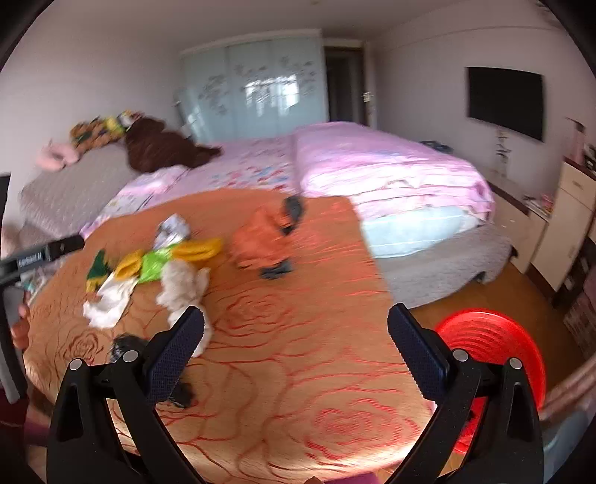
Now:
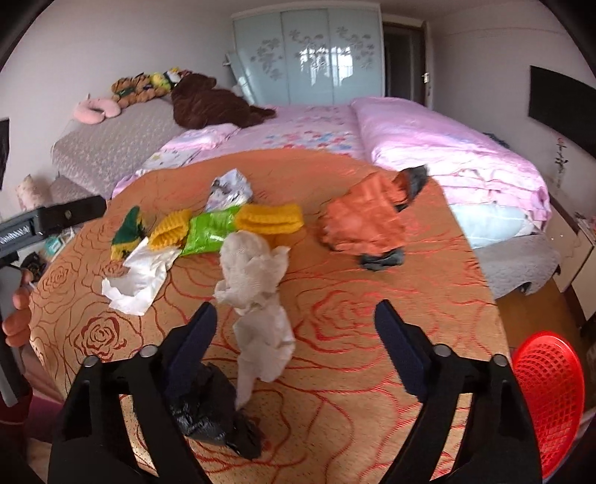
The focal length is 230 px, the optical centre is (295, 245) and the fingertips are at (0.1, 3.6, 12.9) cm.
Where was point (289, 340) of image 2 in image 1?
[208, 330]
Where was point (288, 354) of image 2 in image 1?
[207, 340]
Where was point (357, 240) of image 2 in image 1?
[253, 258]
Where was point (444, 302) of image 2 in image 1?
[333, 295]
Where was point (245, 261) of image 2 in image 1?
[176, 281]
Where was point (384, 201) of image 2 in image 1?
[269, 226]
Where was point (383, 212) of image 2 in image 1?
[267, 234]
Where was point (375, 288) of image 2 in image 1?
[272, 291]
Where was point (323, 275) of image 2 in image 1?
[236, 286]
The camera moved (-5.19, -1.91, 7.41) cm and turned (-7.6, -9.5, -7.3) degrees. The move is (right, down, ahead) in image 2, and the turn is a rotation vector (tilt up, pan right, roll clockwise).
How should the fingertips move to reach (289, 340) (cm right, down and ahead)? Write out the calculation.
Same point in image 1: (208, 330)
Lens distortion: large, but it mostly cancels out here
With the camera's turn undone = (208, 330) rotated by (7.6, 9.5, 7.3) degrees = (244, 285)
Disparity in y = 285 - 340 = -55 px
Pixels from centre = 285 - 245 = 40 px
Depth = (focal length · move down - pixels from centre · move ahead) / disparity = (230 · (-1.91) - 40 · 7.41) / (-55) = (-439.3 - 296.4) / (-55) = -735.7 / (-55) = 13.4 cm
Right of the camera ≈ -0.4 cm
Down from the camera ≈ 5.9 cm
From the fingertips = (right, down, depth) - fingertips = (-0.4, 5.9, 13.4) - (0.1, 3.6, 12.9) = (-0.5, 2.3, 0.5) cm
If I closed now, would that point be between the fingertips? no
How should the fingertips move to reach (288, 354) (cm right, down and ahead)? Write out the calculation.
Same point in image 1: (207, 340)
Lens distortion: large, but it mostly cancels out here
With the camera's turn undone = (207, 340) rotated by (7.6, 9.5, 7.3) degrees = (243, 294)
Disparity in y = 294 - 354 = -60 px
Pixels from centre = 294 - 245 = 49 px
Depth = (focal length · move down - pixels from centre · move ahead) / disparity = (230 · (-1.91) - 49 · 7.41) / (-60) = (-439.3 - 363.09) / (-60) = -802.39 / (-60) = 13.4 cm
Right of the camera ≈ -0.5 cm
Down from the camera ≈ 7.0 cm
From the fingertips = (right, down, depth) - fingertips = (-0.5, 7.0, 13.4) - (0.1, 3.6, 12.9) = (-0.6, 3.4, 0.5) cm
If I closed now, would that point be between the fingertips? no
